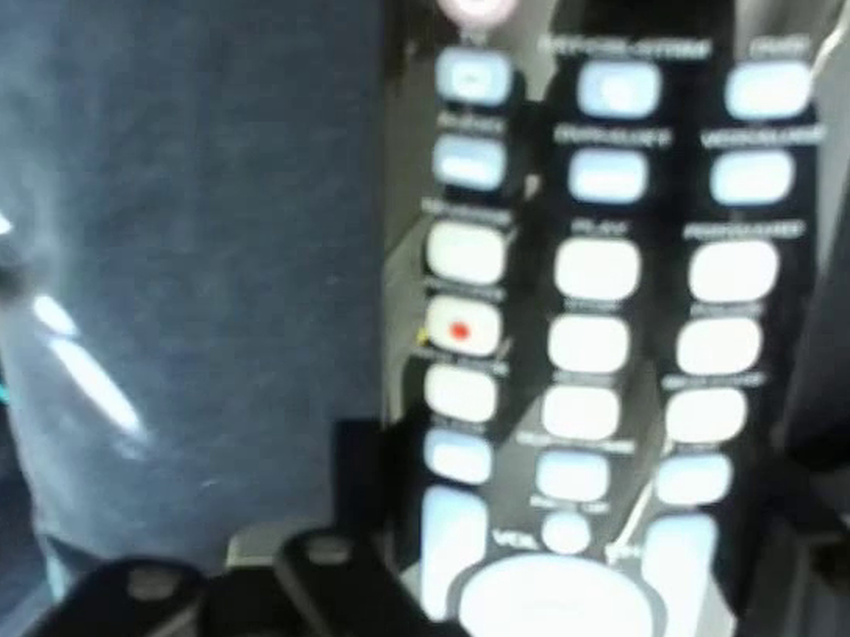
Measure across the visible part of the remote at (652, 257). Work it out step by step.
True size ≈ 4.7 cm
Edge pixels: (393, 252), (820, 261)
Apparent size = √((820 − 393)² + (261 − 252)²) = 427 px
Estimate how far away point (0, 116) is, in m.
0.24
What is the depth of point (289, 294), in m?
0.25
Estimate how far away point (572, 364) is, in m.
0.13
